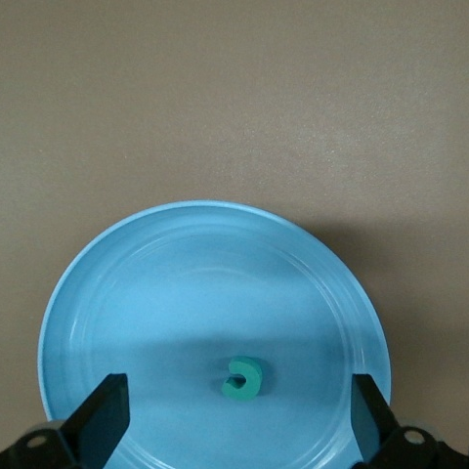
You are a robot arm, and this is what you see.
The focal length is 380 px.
(1) How far left/right, up/down and in/out from the fingertips is the blue plate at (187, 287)?
Options: right 0.04 meters, down 0.03 meters and forward 0.06 meters | right 0.04 meters, up 0.03 meters and forward 0.06 meters | left 0.04 meters, up 0.03 meters and forward 0.06 meters | left 0.04 meters, down 0.03 meters and forward 0.06 meters
Solution: left 0.04 meters, up 0.03 meters and forward 0.06 meters
